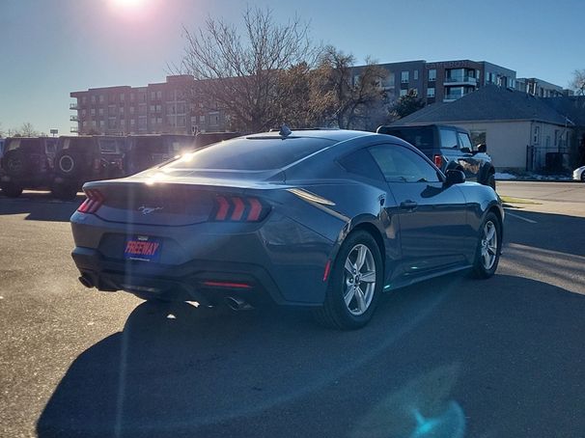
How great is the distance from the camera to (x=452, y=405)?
3719mm

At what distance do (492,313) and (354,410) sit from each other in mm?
2623

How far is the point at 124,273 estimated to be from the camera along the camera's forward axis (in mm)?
4608

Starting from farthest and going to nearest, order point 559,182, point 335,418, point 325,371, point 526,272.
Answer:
point 559,182, point 526,272, point 325,371, point 335,418

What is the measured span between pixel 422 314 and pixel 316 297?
1466 millimetres

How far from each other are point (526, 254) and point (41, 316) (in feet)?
21.6

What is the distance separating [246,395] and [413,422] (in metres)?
1.01

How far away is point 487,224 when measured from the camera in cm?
739

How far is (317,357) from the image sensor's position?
451cm

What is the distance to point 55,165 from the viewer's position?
60.7 feet

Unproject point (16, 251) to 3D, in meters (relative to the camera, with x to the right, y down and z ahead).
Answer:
(-3.88, 0.45, 8.93)

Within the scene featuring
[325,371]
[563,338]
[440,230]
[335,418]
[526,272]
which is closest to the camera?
[335,418]

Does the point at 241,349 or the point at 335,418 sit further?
the point at 241,349

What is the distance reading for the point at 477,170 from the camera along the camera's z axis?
1579cm

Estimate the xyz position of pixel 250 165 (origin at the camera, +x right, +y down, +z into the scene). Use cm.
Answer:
(-34, -44, 522)

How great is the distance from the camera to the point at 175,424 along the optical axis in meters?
3.42

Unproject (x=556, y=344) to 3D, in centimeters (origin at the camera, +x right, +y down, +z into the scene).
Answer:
(204, 97, 490)

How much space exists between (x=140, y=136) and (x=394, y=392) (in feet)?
52.7

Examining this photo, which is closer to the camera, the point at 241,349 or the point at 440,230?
the point at 241,349

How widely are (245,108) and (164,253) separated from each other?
1893 centimetres

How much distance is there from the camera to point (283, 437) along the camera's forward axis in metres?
3.30

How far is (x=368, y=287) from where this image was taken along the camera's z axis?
17.1 feet

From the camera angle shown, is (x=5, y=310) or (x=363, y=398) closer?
(x=363, y=398)
